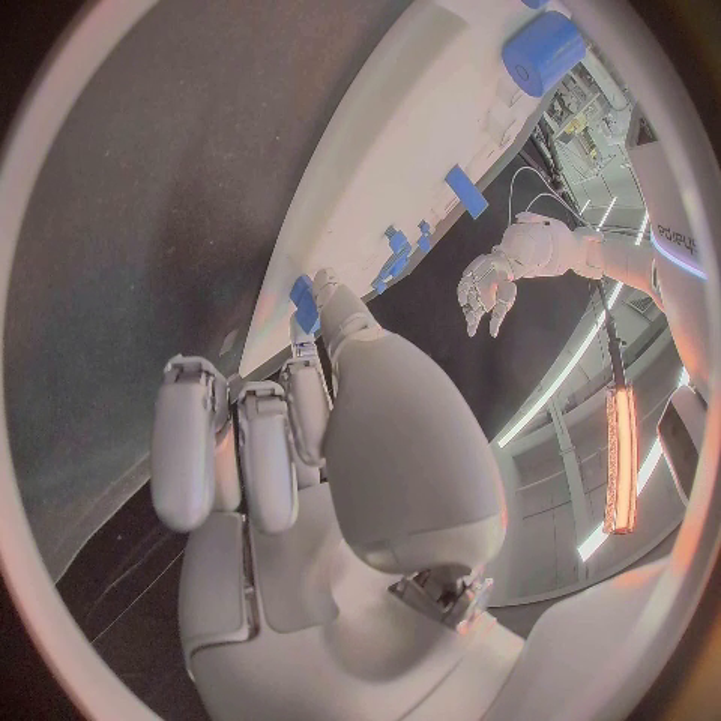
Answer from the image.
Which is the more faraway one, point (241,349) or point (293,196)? Point (241,349) is the more distant one.
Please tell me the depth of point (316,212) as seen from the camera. It's 7.6cm away.
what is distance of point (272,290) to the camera That's 10.8cm.
